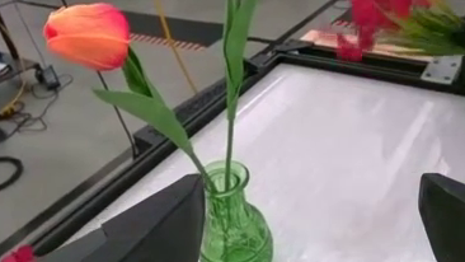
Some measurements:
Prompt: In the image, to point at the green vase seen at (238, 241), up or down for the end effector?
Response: Down

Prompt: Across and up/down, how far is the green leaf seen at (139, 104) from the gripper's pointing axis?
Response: Left: 3.7in, down: 0.8in

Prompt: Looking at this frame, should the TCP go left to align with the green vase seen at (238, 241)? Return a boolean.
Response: True

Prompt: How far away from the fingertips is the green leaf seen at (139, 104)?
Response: 7.0in

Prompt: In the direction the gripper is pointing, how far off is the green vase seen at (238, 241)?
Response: 8.7in

